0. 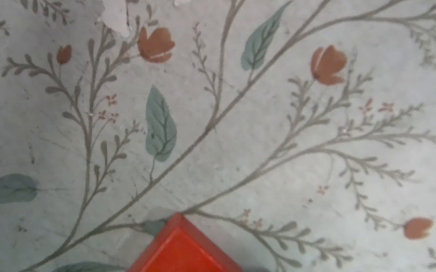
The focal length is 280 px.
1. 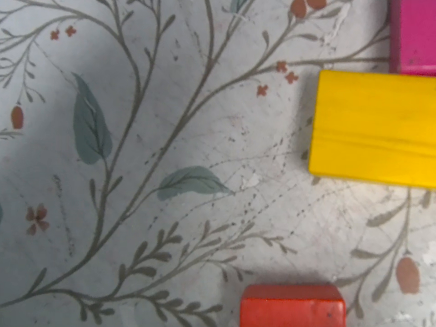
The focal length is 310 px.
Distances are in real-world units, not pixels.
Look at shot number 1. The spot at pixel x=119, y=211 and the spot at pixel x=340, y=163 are 3.1 in apart.
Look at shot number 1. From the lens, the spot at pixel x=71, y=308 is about 4.7 in away.
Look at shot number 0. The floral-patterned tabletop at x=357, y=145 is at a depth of 4.2 in.
